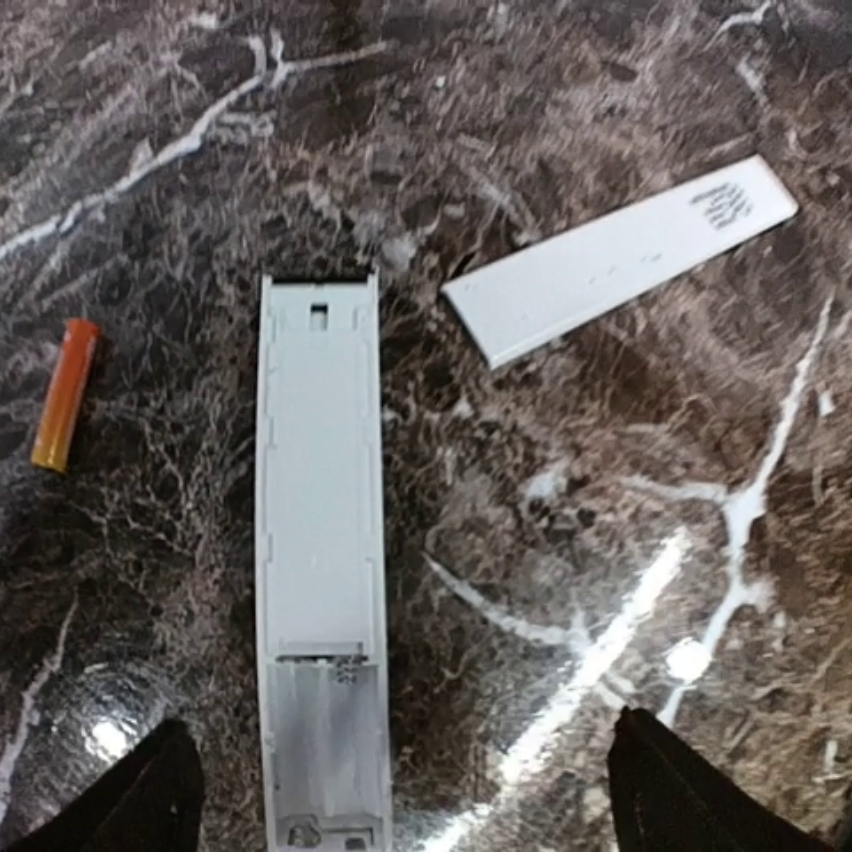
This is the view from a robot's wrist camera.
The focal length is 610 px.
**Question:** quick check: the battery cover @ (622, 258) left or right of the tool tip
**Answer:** Right

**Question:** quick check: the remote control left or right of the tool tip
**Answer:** Left

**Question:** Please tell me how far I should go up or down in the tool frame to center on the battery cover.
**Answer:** Up by 63 mm

